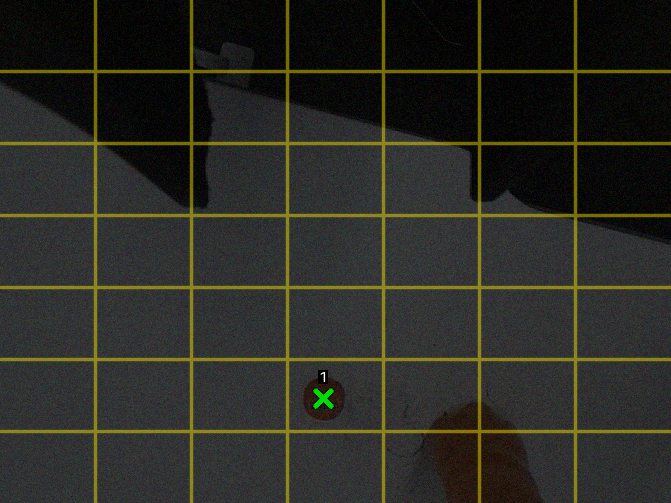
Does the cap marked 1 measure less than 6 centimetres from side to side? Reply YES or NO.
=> YES
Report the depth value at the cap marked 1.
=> 34.9 centimetres
